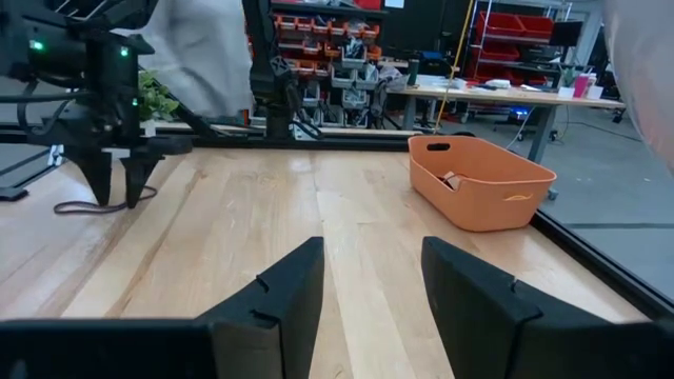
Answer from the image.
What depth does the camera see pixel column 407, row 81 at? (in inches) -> 90.5in
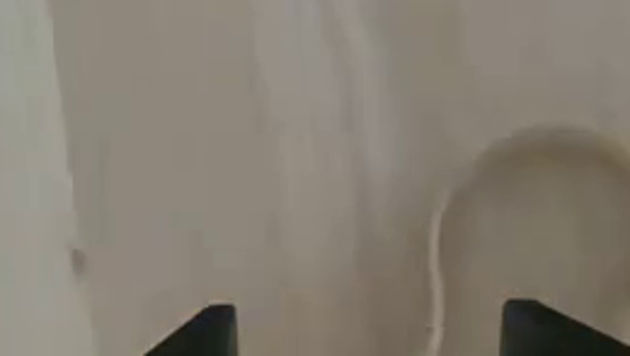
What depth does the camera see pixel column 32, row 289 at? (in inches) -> 7.1in
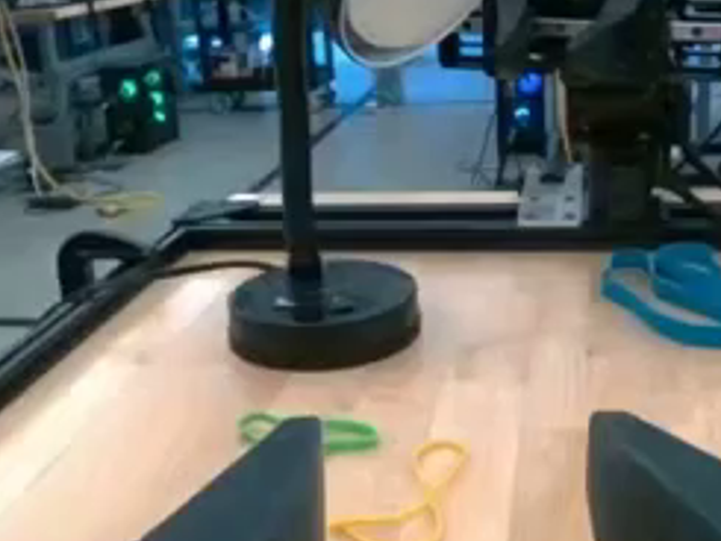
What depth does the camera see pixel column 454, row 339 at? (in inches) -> 23.8in
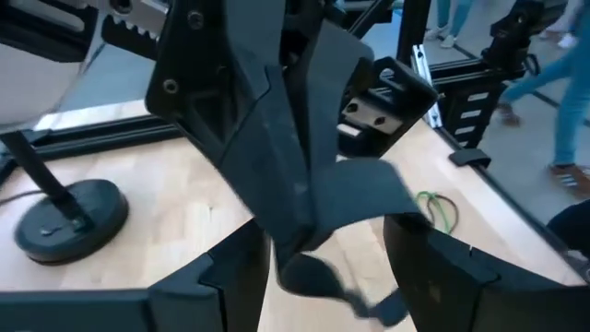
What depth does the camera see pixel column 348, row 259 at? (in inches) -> 13.6in
